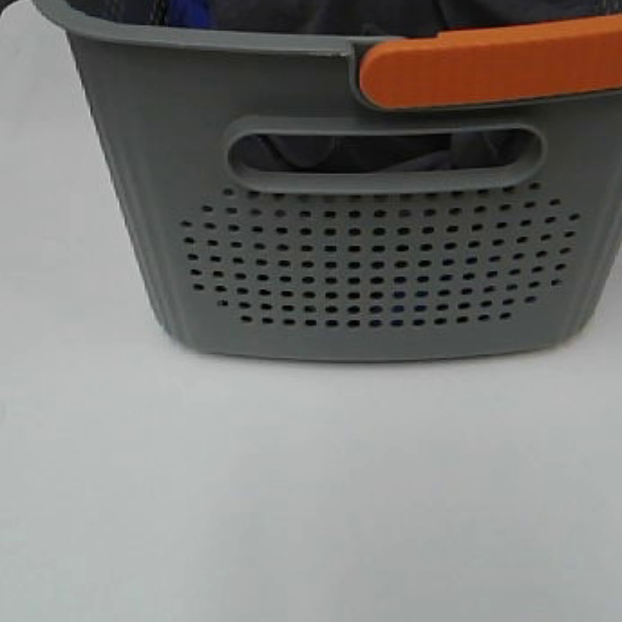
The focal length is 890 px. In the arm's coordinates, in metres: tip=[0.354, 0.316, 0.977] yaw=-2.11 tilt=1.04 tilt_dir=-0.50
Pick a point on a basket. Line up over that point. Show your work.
Basket: pixel (380, 259)
Going straight down, the gripper lands: below the picture
Offset right in the picture ≈ 0.023 m
Offset up in the picture ≈ 0.211 m
Picture right, in the arm's axes = (cos(yaw), sin(yaw)) = (cos(-2.11), sin(-2.11)) = (-0.513, -0.858)
Picture up, in the arm's axes = (-sin(yaw), cos(yaw)) = (0.858, -0.513)
Move = offset right × picture right + offset up × picture up = 0.023 × (-0.513, -0.858) + 0.211 × (0.858, -0.513) = (0.169, -0.128) m
Goal = tip + move = (0.354, 0.316) + (0.169, -0.128) = (0.523, 0.188) m
Distance to move = √(0.169² + (-0.128)²) = 0.212 m
Lined up before the move (within 0.02 m)? 0.212 ≥ 0.02, so no
